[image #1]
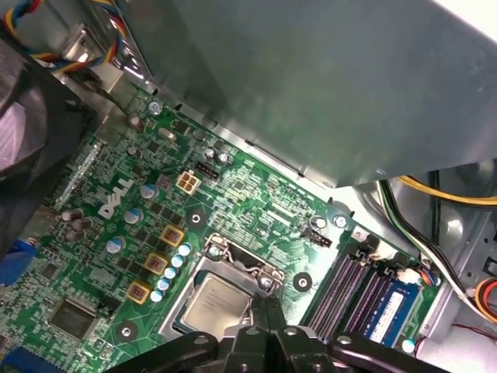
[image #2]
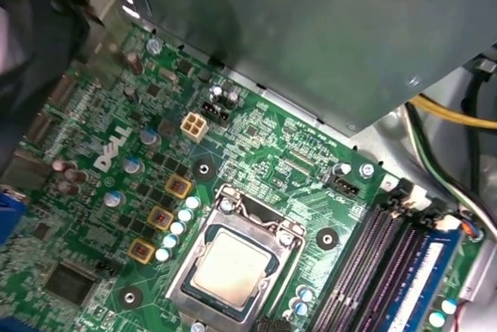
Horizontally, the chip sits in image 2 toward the left.
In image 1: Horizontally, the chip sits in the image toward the left.
